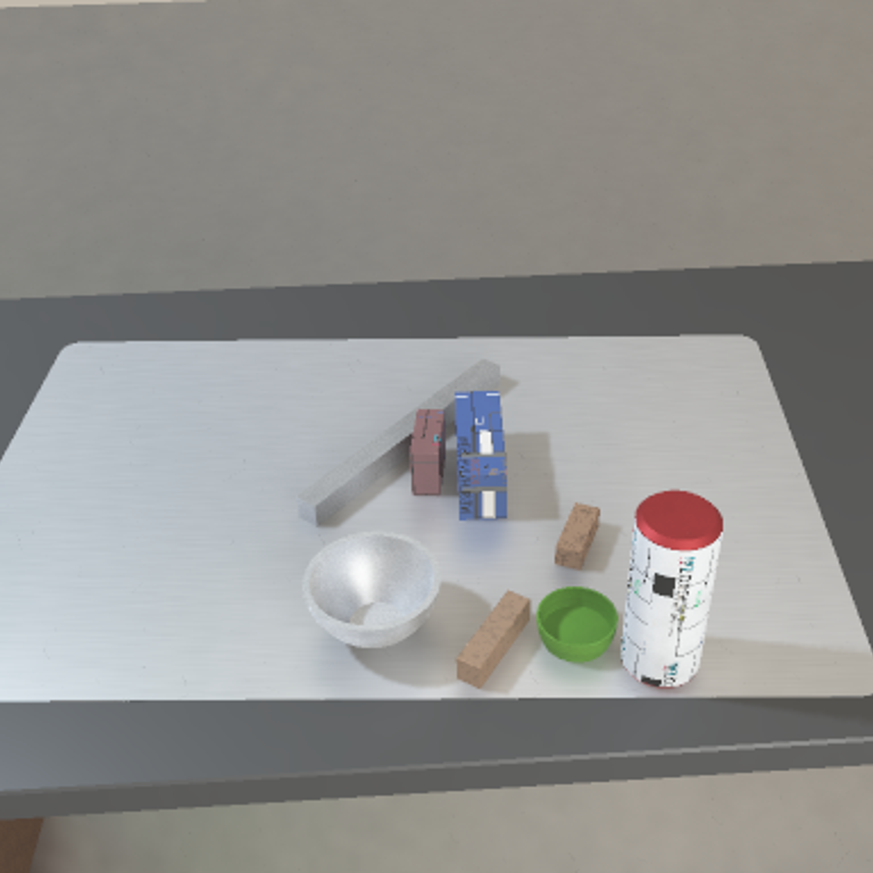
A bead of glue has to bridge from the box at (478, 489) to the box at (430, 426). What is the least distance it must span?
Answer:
~9 mm.
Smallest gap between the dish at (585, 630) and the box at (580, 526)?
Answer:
~35 mm.
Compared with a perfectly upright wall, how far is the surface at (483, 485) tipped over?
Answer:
~1 deg.
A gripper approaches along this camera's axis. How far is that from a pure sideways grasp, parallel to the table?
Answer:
~38 deg.
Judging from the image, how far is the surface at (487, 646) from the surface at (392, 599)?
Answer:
~91 mm.
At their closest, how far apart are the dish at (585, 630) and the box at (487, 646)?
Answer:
~7 mm.
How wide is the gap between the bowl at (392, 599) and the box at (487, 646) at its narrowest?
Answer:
~32 mm.
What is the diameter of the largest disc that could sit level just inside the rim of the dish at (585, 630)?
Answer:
~52 mm.
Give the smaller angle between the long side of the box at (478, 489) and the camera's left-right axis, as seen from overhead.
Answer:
~89 deg.
